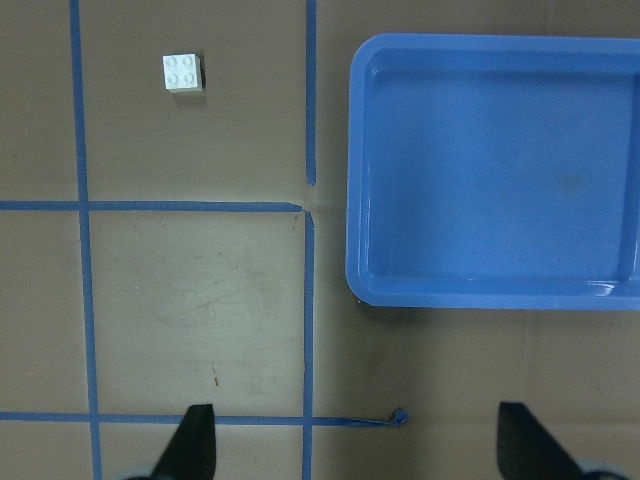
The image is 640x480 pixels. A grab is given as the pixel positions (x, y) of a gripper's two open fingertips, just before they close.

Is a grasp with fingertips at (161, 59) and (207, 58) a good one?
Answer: Yes

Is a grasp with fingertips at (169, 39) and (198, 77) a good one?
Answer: No

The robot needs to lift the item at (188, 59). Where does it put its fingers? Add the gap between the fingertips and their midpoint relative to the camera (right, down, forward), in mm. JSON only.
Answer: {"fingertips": [[158, 76], [211, 73]], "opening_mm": 54, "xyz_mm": [-139, -169, 469]}

